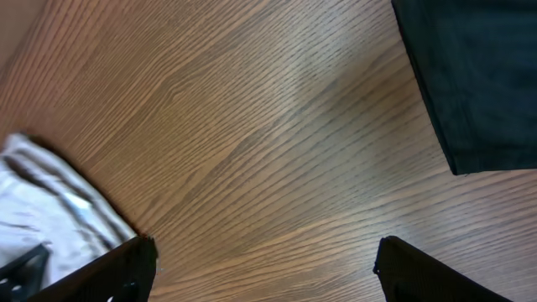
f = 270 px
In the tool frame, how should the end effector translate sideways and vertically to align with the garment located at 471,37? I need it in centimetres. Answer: You'd move 15.2 cm to the right and 6.4 cm up.
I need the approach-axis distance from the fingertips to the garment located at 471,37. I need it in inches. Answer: 5.8 in.
